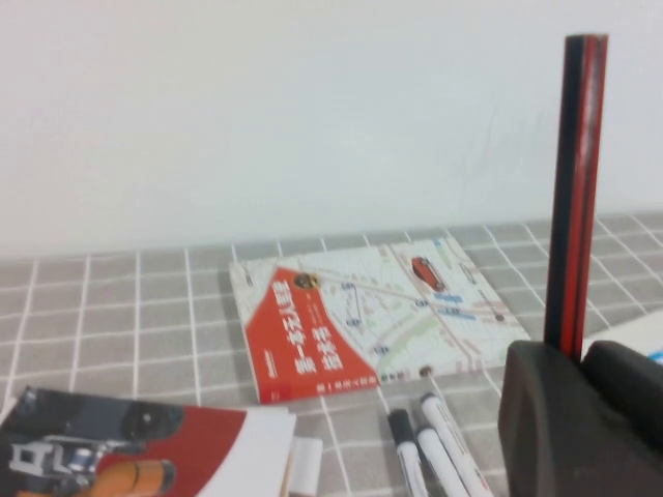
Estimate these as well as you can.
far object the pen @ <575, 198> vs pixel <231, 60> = pixel <231, 60>
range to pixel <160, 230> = 26.0 inches
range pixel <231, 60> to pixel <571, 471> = 21.5 inches
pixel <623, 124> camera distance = 27.6 inches
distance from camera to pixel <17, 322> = 22.3 inches
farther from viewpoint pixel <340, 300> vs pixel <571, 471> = pixel <340, 300>
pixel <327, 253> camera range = 25.6 inches
